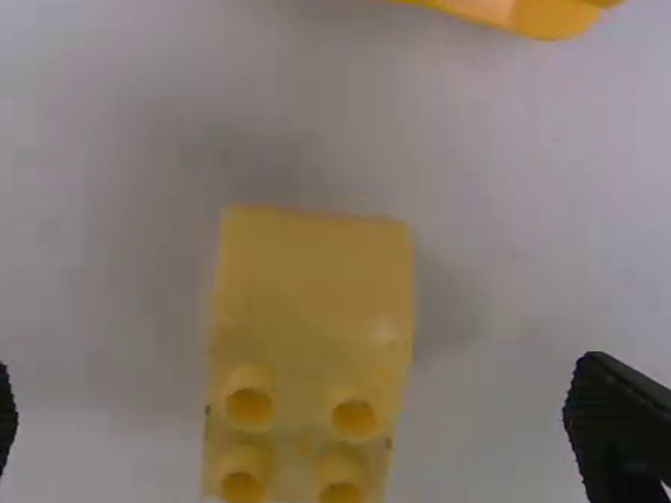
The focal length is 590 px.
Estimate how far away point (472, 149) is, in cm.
10.1
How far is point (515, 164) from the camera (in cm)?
10.2
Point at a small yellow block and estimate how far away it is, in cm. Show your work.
Position in the image: (309, 353)
Edge pixels: (209, 354), (406, 373)
Size in pixels = √((406 − 209)² + (373 − 354)²) = 198 px
True size ≈ 2.9 cm
Distance = focal length × true size ÷ size in pixels = 590 × 2.9 ÷ 198 = 8.6 cm
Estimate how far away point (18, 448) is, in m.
0.127
